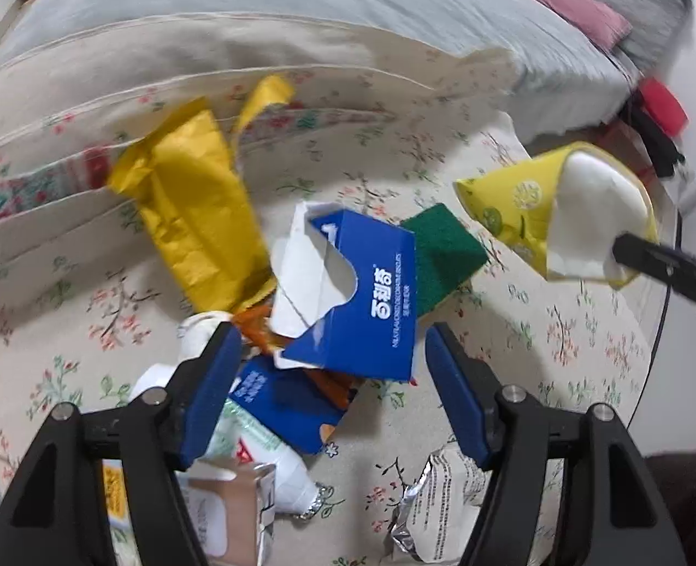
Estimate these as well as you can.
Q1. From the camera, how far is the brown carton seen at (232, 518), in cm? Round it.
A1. 10 centimetres.

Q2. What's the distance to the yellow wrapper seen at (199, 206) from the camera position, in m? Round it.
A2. 0.16 metres.

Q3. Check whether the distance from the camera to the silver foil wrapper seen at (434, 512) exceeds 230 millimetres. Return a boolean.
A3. False

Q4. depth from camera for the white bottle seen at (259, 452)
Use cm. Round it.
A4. 15 centimetres.

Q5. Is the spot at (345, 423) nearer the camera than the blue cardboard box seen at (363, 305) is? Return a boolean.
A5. False

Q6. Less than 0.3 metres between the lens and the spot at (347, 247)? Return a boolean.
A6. True

